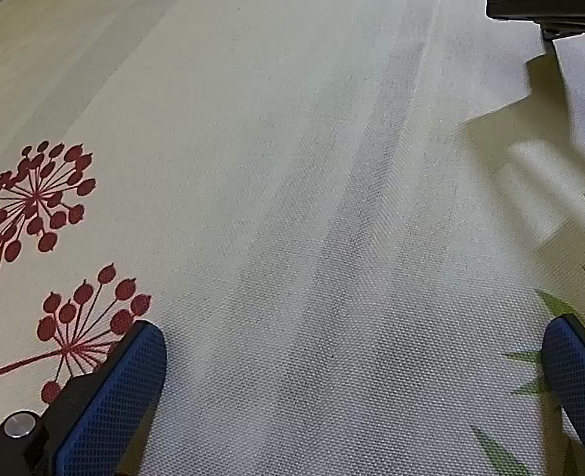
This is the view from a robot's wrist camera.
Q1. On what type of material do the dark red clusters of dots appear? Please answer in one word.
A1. Fabric

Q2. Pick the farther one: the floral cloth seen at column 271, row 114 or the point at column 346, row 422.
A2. The floral cloth seen at column 271, row 114.

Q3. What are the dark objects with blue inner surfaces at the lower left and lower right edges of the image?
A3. Gripper fingers

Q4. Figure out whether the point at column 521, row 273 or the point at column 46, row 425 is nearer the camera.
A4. The point at column 46, row 425.

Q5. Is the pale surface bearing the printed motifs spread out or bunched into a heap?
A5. Spread out

